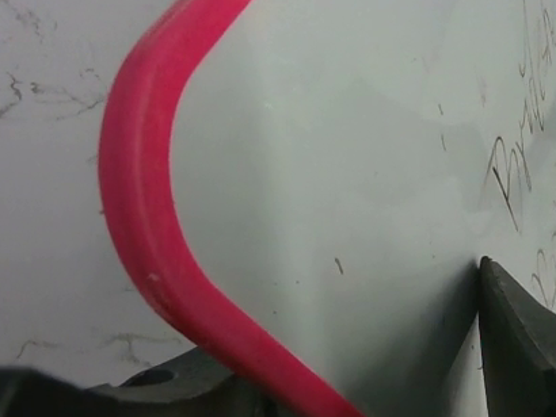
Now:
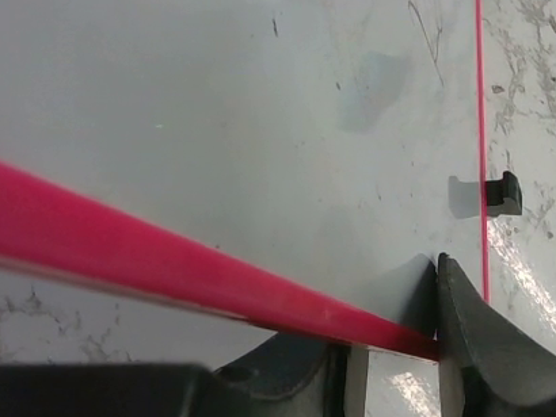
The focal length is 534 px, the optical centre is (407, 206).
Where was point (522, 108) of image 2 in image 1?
out of view
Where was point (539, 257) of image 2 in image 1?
out of view
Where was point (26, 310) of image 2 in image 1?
hidden
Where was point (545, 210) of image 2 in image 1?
out of view
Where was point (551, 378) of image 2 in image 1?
on the gripper
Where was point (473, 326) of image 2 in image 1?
on the gripper
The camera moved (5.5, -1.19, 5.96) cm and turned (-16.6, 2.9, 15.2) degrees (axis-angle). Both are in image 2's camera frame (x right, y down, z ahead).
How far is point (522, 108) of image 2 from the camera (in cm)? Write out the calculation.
Same point in image 1: out of view, so can't triangulate
Estimated depth ≈ 31.5 cm
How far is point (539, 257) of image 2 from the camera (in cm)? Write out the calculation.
Same point in image 1: out of view, so can't triangulate
Estimated depth ≈ 28.8 cm
